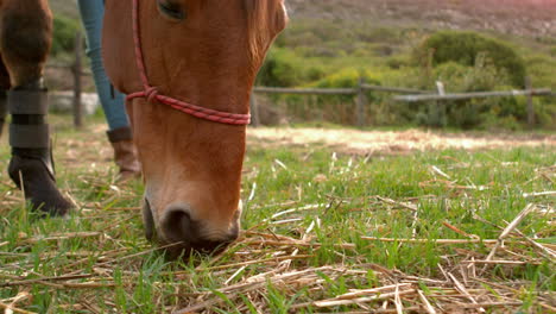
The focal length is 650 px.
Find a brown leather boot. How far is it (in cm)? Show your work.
Pixel: (125, 154)
Endpoints: (118, 129), (131, 177)
Apparent size = √((131 − 118)² + (177 − 129)²) = 50 px
Actual size ≈ 25.9 cm
Depth = focal length × actual size ÷ apparent size = 650 × 25.9 ÷ 50 = 336.7 cm
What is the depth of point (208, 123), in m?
2.377
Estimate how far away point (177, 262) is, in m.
2.391
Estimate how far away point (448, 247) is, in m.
2.424
